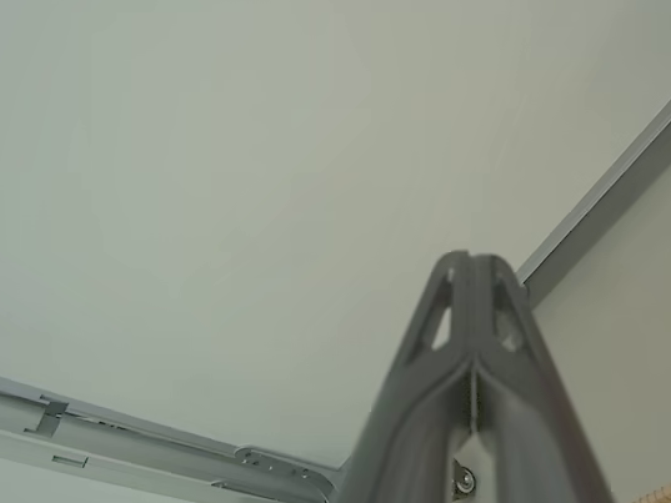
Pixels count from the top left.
Query: Which has more distance from the camera: pixel x=71, y=236 or pixel x=186, y=15?
Result: pixel x=71, y=236
Query: Is the camera more than 100 centimetres away from pixel x=181, y=144?
Result: no
Query: Give me the difference in range between pixel x=270, y=397 and pixel x=236, y=256, the first being farther. Measure in cm. Spell it out.
Result: fourteen centimetres
Query: Determine whether pixel x=209, y=125 or pixel x=21, y=281 is closer to the camera.
Result: pixel x=209, y=125
Query: Tell me how far it is between pixel x=236, y=256 and pixel x=181, y=144. Measure in cm. Spell it out.
Result: fifteen centimetres
